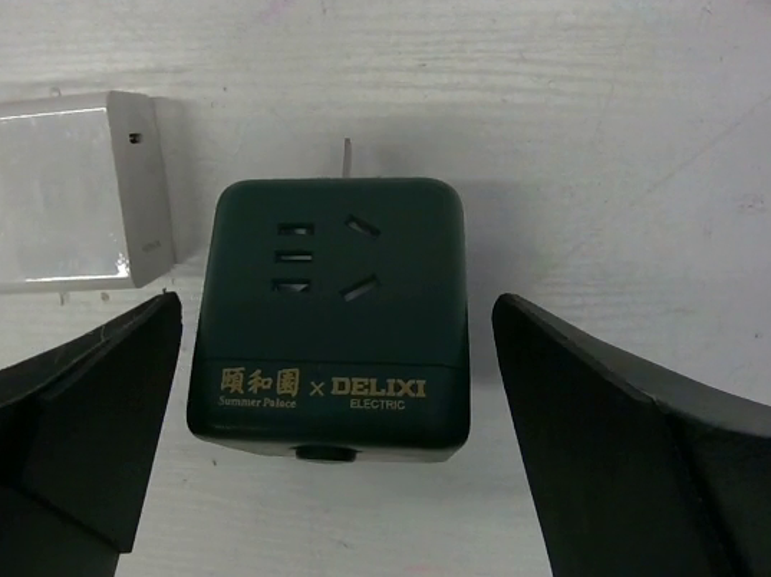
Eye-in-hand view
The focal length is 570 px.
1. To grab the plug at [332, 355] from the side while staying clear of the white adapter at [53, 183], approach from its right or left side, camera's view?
Right.
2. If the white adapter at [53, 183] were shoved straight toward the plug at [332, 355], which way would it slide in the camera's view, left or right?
Right.
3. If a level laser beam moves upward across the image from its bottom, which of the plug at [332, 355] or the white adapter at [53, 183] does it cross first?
The plug.
